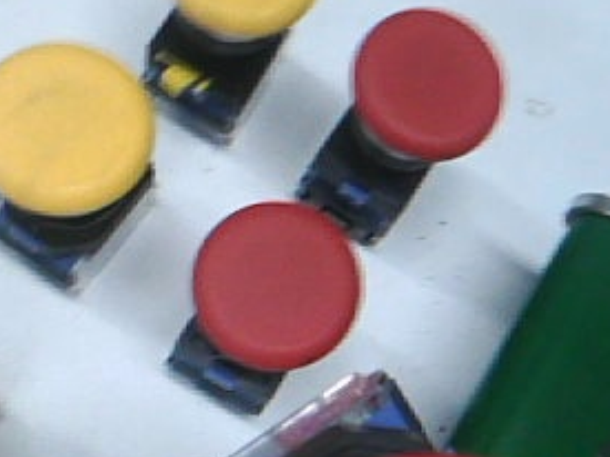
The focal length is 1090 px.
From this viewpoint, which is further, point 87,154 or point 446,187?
point 446,187

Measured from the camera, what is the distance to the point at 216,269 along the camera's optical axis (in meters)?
0.244

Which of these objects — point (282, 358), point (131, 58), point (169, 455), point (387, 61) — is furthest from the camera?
point (131, 58)

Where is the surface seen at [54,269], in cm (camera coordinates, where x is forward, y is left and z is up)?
(29.2, 6.4, -1.1)

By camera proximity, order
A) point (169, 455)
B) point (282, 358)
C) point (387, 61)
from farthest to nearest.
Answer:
point (169, 455) → point (387, 61) → point (282, 358)

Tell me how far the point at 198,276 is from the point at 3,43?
11.9cm

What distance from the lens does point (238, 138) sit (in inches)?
13.04

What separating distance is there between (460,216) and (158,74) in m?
0.099

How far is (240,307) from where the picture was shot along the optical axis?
0.797 ft

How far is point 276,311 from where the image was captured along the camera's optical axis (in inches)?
9.60

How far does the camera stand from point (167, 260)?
31.7 cm

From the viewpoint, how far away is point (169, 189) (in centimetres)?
32.4

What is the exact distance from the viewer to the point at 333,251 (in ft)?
0.817

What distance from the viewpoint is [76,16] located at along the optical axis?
1.086 feet

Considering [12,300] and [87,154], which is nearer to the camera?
[87,154]

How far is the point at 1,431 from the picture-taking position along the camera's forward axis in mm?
296

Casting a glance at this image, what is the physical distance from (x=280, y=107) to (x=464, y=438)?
12.7 centimetres

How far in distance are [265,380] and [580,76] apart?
0.504 feet

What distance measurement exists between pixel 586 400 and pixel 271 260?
0.082 meters

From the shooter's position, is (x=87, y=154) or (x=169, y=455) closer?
(x=87, y=154)

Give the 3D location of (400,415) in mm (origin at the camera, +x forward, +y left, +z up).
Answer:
(187, -16, -32)

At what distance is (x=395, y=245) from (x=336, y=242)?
8.3cm

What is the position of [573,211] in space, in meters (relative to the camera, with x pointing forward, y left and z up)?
(0.277, -0.069, 0.004)
